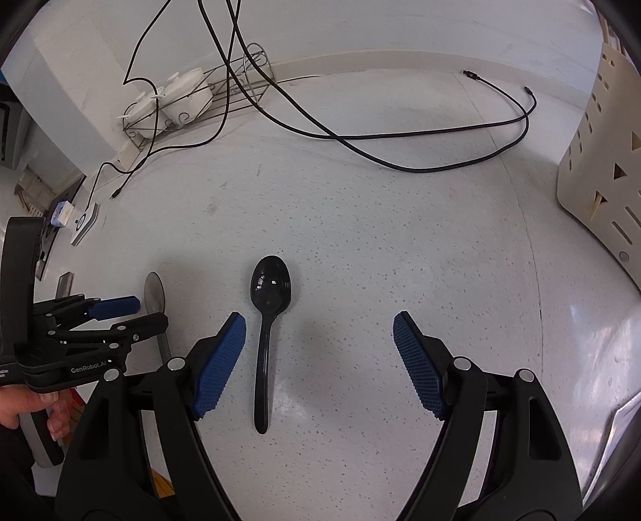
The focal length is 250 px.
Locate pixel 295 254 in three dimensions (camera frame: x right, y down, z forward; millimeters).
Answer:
(-18, 1, 189)

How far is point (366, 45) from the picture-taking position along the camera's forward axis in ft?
0.905

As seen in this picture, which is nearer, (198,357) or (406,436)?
(198,357)

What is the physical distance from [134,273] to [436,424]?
0.325 meters

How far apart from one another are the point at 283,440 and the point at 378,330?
100 mm

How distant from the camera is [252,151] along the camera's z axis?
265mm

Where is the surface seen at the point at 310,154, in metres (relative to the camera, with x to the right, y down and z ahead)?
(-0.008, -0.100, 0.238)

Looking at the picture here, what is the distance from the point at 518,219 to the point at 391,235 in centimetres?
11.6

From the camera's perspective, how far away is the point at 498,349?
0.122m

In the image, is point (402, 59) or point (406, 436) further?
point (402, 59)

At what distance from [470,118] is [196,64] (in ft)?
1.508

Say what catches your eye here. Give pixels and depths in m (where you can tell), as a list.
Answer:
- countertop [401, 241]: 0.173 m
- cream slotted utensil holder [601, 160]
- black spoon [267, 321]: 0.161 m

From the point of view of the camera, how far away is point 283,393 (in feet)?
0.473

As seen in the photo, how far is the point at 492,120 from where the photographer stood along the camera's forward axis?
20.9cm

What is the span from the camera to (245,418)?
0.140 metres

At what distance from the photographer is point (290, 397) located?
0.142 m

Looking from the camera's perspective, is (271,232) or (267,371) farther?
(271,232)

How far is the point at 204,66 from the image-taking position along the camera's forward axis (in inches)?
12.56
